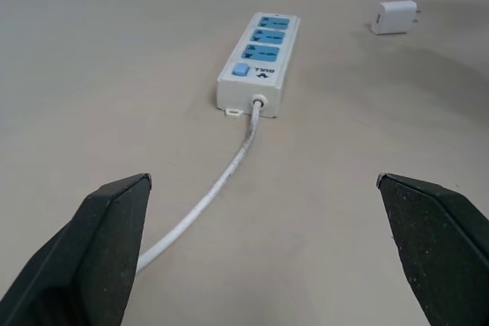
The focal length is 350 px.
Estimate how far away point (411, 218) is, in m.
0.085
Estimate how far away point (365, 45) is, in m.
0.436
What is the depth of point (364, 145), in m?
0.290
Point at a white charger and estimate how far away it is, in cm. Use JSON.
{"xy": [394, 18], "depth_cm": 43.9}
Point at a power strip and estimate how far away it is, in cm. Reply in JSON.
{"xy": [253, 75], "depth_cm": 29.5}
